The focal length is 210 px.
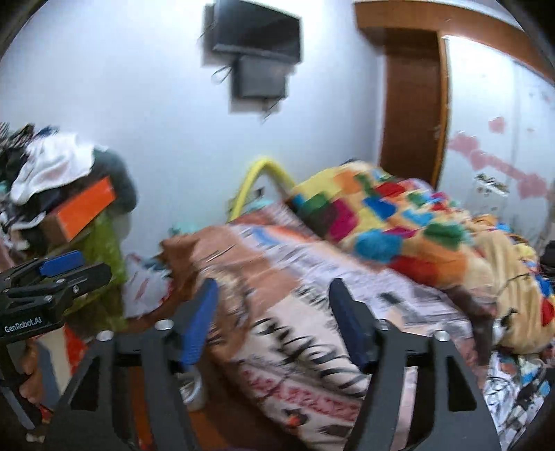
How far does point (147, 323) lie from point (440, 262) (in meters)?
1.232

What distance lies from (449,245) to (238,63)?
4.458 ft

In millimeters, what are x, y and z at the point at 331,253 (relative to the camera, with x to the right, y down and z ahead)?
(182, 70, 618)

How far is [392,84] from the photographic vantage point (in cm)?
197.6

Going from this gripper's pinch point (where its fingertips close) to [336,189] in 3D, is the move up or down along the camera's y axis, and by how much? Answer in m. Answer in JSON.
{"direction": "up", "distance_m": 0.205}

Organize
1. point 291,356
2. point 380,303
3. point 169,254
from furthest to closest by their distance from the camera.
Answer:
1. point 169,254
2. point 380,303
3. point 291,356

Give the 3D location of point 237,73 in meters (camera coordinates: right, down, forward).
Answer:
(-0.200, -0.929, 1.021)

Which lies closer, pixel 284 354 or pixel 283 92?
pixel 284 354

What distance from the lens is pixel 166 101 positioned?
88.9cm

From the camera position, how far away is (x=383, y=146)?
8.171 feet

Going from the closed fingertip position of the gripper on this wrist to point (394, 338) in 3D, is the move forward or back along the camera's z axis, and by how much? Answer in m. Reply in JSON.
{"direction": "back", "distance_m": 0.058}

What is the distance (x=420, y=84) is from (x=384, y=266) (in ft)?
8.681

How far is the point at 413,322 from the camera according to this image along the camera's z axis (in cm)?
37.0

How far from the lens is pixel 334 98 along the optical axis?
170.3 cm

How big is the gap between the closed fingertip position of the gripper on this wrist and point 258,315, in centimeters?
34.5

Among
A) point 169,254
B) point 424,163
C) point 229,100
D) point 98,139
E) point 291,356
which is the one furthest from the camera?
point 424,163

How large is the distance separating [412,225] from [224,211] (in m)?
1.148

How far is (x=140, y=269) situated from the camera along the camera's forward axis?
34.75 inches

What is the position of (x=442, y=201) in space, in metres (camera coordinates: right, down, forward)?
(0.832, -0.135, 0.788)

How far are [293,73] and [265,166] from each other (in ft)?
2.579

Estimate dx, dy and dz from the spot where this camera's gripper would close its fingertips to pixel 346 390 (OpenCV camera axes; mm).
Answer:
(133, 248, 152)

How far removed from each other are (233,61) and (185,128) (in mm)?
525

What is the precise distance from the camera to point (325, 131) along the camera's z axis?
5.904 ft

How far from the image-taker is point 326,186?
90.4cm

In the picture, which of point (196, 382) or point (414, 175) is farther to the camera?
point (414, 175)

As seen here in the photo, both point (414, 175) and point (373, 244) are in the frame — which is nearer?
point (373, 244)

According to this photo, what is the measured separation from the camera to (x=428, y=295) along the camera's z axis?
43.2 cm
